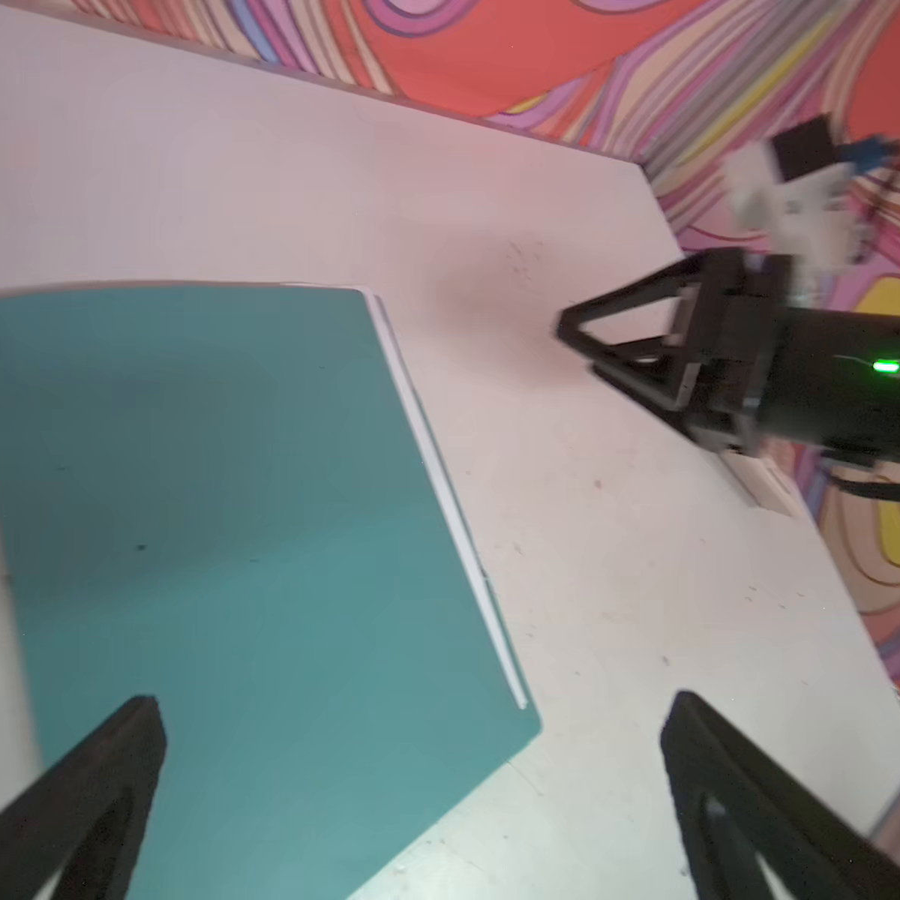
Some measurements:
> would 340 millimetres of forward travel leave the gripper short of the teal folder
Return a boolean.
false
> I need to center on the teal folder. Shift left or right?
left
